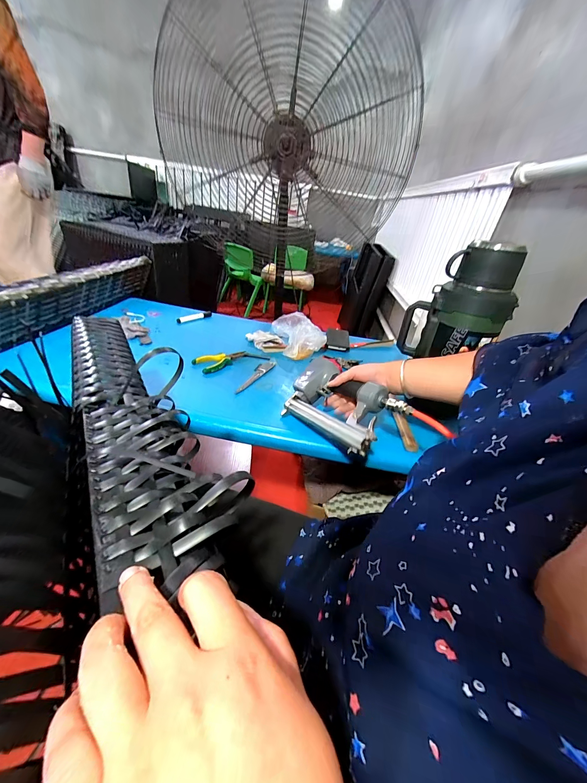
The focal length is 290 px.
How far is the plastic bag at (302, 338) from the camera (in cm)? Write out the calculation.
Opposite edges: (283, 315), (304, 359)
Physical size across the line of sight ≈ 15.5 cm
Size in the image = √((304 − 283)² + (359 − 315)²) = 49 px
Depth = focal length × physical size ÷ size in the image = 290 × 15.5 ÷ 49 = 91.7 cm
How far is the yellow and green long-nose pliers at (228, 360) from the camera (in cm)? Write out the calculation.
Opposite edges: (202, 371), (269, 356)
Physical size across the line of sight ≈ 19.1 cm
Size in the image = √((269 − 202)² + (371 − 356)²) = 69 px
Depth = focal length × physical size ÷ size in the image = 290 × 19.1 ÷ 69 = 80.3 cm
